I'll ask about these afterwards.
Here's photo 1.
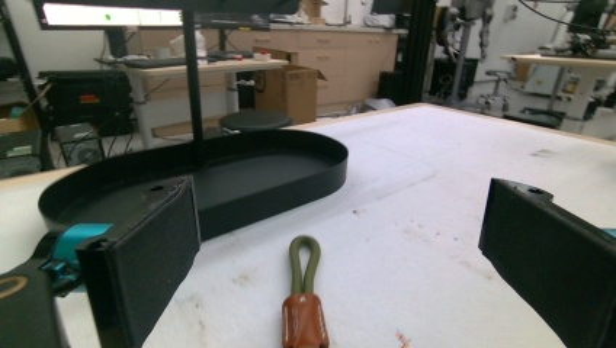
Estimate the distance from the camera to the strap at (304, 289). 20.5 cm
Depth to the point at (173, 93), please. 233.1 cm
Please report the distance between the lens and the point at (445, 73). 415.6 cm
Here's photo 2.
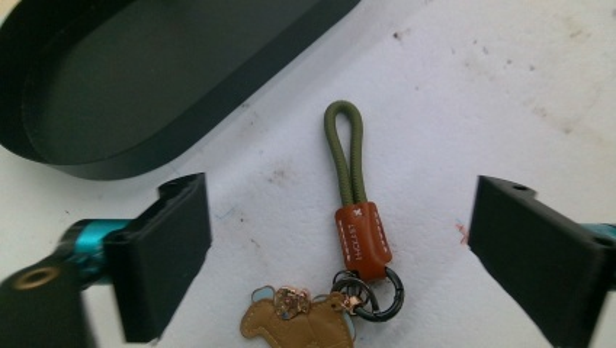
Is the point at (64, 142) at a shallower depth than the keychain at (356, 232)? nope
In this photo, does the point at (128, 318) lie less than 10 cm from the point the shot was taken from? yep
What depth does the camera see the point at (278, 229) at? 18.0 cm
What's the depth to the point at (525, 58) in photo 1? 191.3 cm
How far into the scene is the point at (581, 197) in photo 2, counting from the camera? 17.3 cm
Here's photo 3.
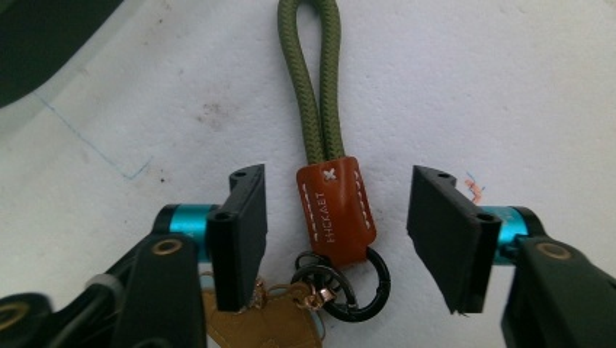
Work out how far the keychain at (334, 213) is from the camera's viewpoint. 11.2 cm
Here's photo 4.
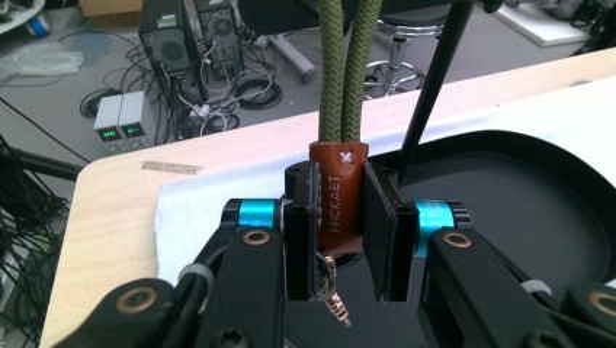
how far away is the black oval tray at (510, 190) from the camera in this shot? 29.2 cm
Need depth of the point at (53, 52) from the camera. 196.0 cm
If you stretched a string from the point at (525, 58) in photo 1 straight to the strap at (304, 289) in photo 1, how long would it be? 230.2 cm
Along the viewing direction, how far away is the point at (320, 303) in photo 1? 18.7 cm
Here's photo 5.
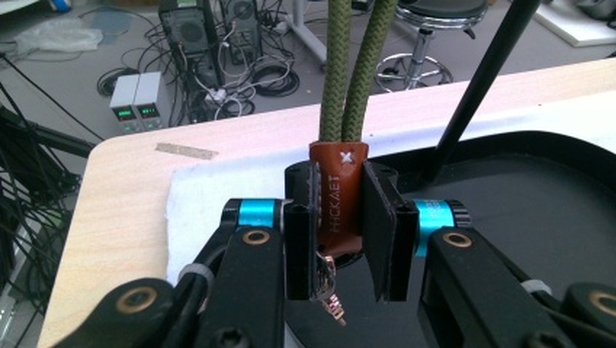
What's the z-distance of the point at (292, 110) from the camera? 36.9 cm
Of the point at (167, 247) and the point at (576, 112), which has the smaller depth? the point at (167, 247)
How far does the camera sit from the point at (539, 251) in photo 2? 7.0 cm
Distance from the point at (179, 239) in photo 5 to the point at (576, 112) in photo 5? 42.2 cm
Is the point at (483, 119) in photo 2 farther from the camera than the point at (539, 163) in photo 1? nope
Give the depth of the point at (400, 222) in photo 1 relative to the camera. 28.9 cm
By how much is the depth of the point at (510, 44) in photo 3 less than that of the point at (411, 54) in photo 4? 167.4 cm
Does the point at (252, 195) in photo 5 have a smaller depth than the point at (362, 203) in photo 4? nope
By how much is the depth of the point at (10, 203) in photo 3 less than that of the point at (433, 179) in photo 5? 14.8 cm
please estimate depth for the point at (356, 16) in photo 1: 371.7 cm
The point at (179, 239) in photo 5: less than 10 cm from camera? nope
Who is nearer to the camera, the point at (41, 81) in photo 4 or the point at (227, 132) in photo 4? the point at (227, 132) in photo 4
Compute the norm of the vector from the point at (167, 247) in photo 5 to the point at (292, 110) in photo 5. 20.4 cm
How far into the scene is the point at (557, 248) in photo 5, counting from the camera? 23.7 cm
